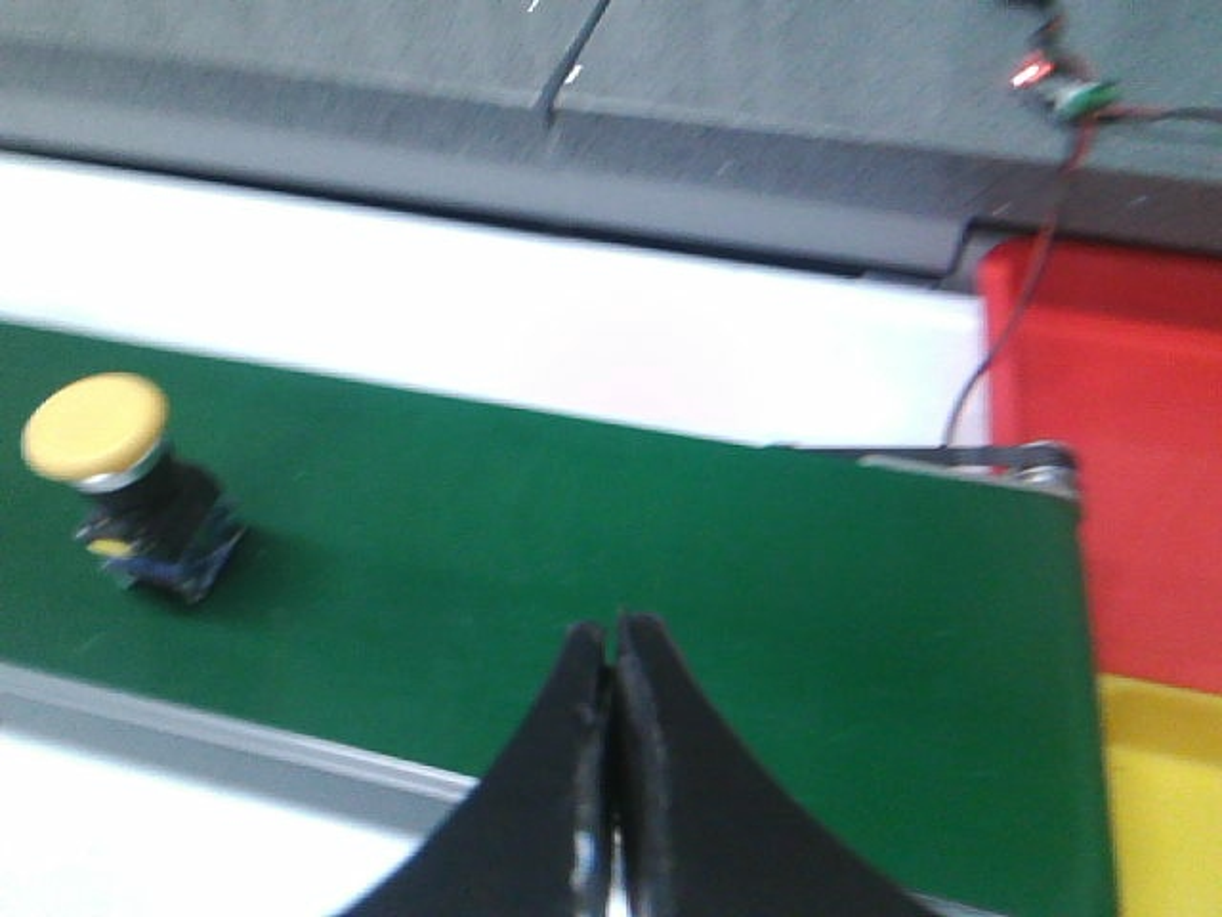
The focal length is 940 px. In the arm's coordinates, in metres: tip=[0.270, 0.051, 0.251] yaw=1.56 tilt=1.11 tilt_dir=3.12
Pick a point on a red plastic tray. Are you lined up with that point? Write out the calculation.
Red plastic tray: at (1110, 371)
Spot straight below the gripper: below the picture
Error right in the picture ≈ 0.252 m
Error up in the picture ≈ 0.291 m
Picture right, in the arm's axes = (cos(yaw), sin(yaw)) = (cos(1.56), sin(1.56)) = (0.011, 1.000)
Picture up, in the arm's axes = (-sin(yaw), cos(yaw)) = (-1.000, 0.011)
Move = error right · picture right + error up · picture up = 0.252 · (0.011, 1.000) + 0.291 · (-1.000, 0.011) = (-0.288, 0.255) m
New position = tip + move = (0.270, 0.051) + (-0.288, 0.255) = (-0.018, 0.306) m
Distance to move = √((-0.288)² + 0.255²) = 0.385 m
Lined up (within 0.02 m)? 0.385 ≥ 0.02, so no
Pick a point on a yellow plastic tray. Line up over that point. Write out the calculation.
Yellow plastic tray: at (1165, 730)
Spot straight below the gripper: below the picture
Error right in the picture ≈ 0.199 m
Error up in the picture ≈ 0.098 m
Picture right, in the arm's axes = (cos(yaw), sin(yaw)) = (cos(1.56), sin(1.56)) = (0.011, 1.000)
Picture up, in the arm's axes = (-sin(yaw), cos(yaw)) = (-1.000, 0.011)
Move = error right · picture right + error up · picture up = 0.199 · (0.011, 1.000) + 0.098 · (-1.000, 0.011) = (-0.096, 0.200) m
New position = tip + move = (0.270, 0.051) + (-0.096, 0.200) = (0.174, 0.251) m
Distance to move = √((-0.096)² + 0.200²) = 0.222 m
Lined up already (within 0.02 m)? 0.222 ≥ 0.02, so no
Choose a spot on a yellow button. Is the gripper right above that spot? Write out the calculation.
Yellow button: at (100, 425)
Spot straight below the gripper: below the picture
Error right in the picture ≈ -0.149 m
Error up in the picture ≈ 0.135 m
Picture right, in the arm's axes = (cos(yaw), sin(yaw)) = (cos(1.56), sin(1.56)) = (0.011, 1.000)
Picture up, in the arm's axes = (-sin(yaw), cos(yaw)) = (-1.000, 0.011)
Move = error right · picture right + error up · picture up = -0.149 · (0.011, 1.000) + 0.135 · (-1.000, 0.011) = (-0.137, -0.148) m
New position = tip + move = (0.270, 0.051) + (-0.137, -0.148) = (0.133, -0.097) m
Distance to move = √((-0.137)² + (-0.148)²) = 0.202 m
Lined up (within 0.02 m)? 0.202 ≥ 0.02, so no
